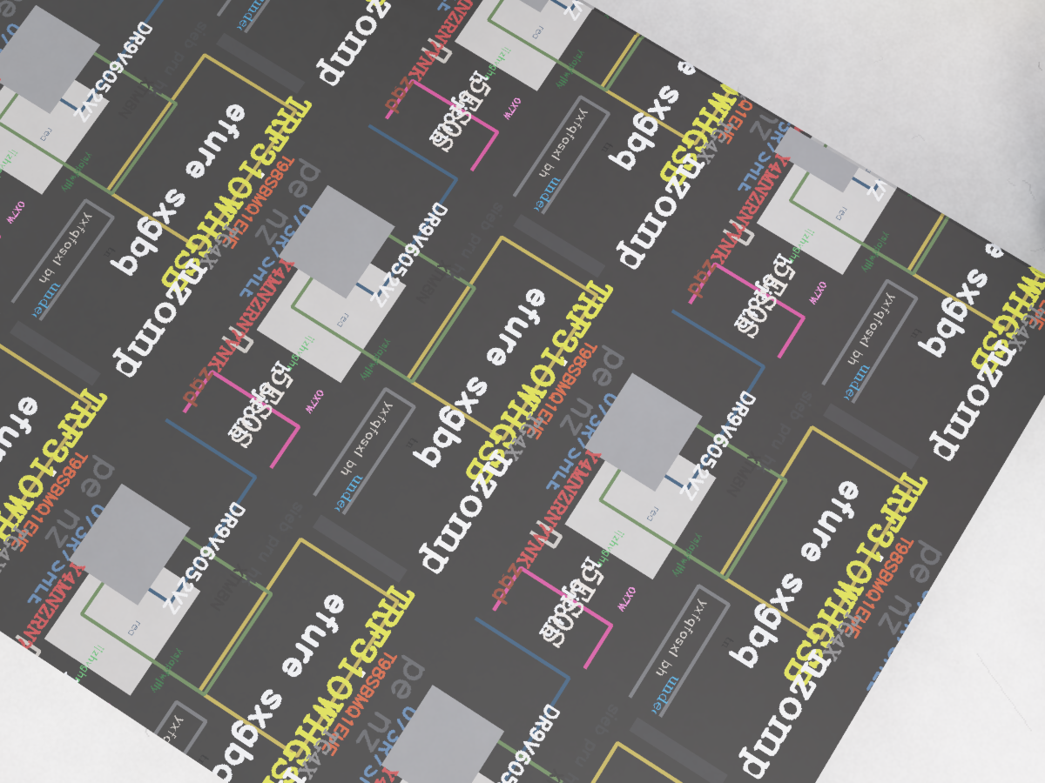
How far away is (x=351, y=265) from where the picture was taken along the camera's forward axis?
0.339m

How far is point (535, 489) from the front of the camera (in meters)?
0.331

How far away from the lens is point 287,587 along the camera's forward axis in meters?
0.327

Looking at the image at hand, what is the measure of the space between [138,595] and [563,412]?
3.24 inches

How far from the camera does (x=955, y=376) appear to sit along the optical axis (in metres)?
0.335

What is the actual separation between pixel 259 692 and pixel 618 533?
6.9 cm

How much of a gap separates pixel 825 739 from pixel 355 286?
116 mm

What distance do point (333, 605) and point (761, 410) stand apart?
3.31 inches

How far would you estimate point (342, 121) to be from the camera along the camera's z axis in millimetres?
345

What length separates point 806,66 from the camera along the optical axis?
0.377m

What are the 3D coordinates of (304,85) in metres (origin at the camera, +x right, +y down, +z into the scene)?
(-0.041, -0.057, 0.347)

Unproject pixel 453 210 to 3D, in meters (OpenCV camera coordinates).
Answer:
(-0.013, -0.033, 0.342)

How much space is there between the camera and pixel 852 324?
13.28 inches

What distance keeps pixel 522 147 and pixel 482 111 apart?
0.010 meters

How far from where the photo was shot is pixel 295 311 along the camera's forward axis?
1.107 feet

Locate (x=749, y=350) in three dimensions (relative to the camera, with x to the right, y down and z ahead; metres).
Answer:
(0.041, -0.008, 0.336)

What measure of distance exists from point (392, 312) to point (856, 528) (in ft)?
0.302

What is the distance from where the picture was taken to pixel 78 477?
0.331m
